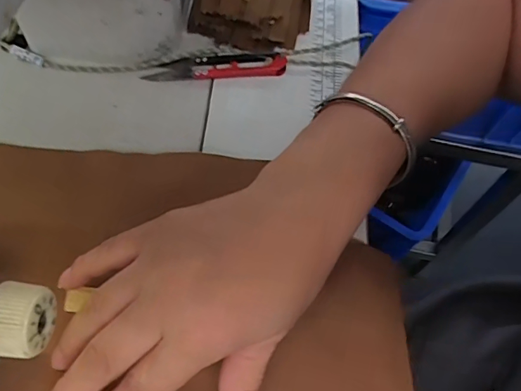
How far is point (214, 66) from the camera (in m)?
0.331
